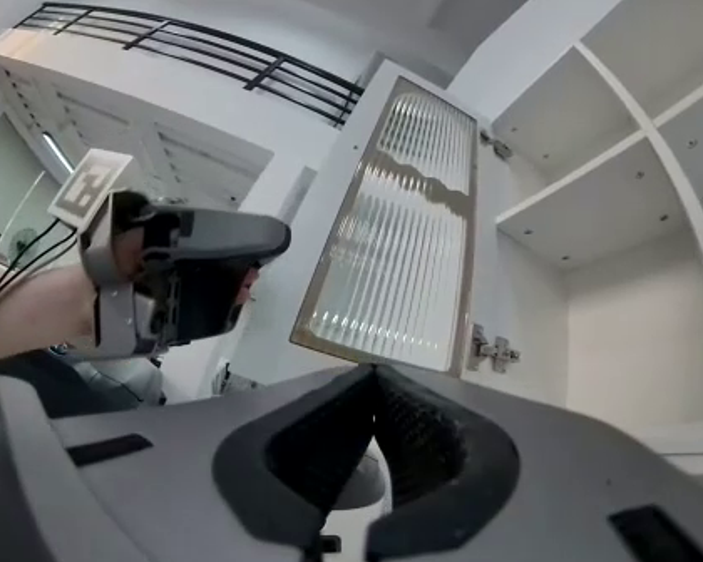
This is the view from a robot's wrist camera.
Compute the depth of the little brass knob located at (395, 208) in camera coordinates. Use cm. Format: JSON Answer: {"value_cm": null}
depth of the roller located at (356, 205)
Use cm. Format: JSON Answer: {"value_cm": null}
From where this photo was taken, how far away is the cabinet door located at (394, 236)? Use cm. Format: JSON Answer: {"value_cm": 32.4}
